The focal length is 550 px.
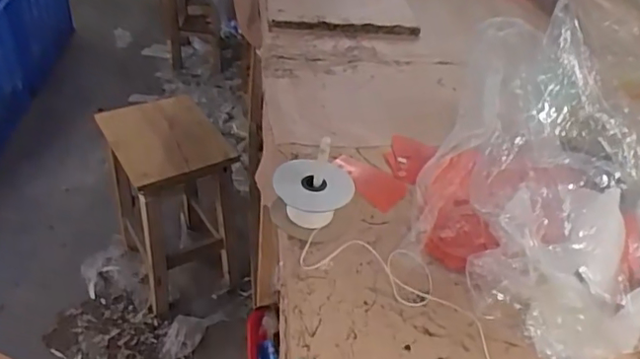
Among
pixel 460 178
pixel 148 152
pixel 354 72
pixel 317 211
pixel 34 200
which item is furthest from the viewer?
pixel 34 200

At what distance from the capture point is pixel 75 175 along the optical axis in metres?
1.775

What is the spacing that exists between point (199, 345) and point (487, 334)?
95.0cm

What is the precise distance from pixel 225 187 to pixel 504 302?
0.933m

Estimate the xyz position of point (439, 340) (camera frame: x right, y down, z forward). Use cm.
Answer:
(11.6, 15.7, 53.8)

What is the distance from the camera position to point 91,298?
140.3 centimetres

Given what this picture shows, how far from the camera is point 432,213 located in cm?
64.5

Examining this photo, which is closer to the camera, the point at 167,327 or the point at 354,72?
the point at 354,72

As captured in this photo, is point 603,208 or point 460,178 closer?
point 603,208

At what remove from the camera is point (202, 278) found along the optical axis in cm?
149.2

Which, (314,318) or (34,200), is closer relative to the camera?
(314,318)

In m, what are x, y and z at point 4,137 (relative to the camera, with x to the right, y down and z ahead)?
(-1.001, -0.133, 1.756)

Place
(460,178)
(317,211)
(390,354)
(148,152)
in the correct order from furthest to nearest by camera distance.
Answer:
(148,152) → (460,178) → (317,211) → (390,354)

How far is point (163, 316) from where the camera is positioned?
1.409 m

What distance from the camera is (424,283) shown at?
588mm

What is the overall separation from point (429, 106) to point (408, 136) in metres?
0.090

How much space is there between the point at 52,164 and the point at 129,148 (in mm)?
737

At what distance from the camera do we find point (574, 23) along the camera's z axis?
1.630 feet

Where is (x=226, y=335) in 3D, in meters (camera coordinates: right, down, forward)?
(-0.230, 0.385, 1.363)

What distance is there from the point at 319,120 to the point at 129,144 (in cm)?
59.7

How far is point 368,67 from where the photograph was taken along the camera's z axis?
0.950m

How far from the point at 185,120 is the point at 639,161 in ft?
3.465

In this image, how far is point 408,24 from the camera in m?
1.094
